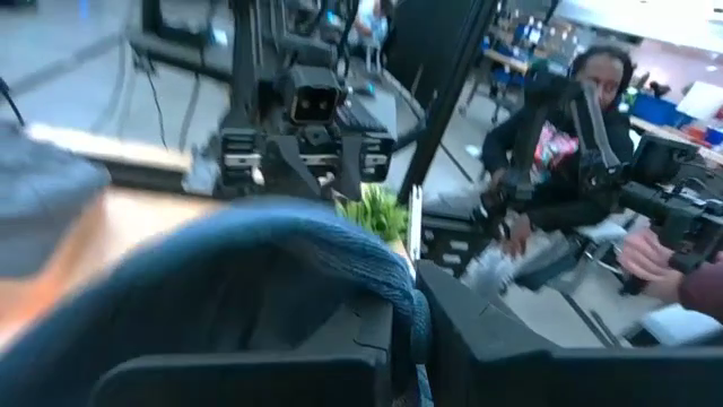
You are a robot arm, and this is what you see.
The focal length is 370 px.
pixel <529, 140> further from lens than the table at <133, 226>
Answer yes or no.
Yes
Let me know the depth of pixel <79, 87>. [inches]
That's 110.9 inches.
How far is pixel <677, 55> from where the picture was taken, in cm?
Maybe 363.6 centimeters.
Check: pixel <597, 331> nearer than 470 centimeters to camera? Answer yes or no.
Yes
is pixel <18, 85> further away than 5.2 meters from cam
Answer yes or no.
No
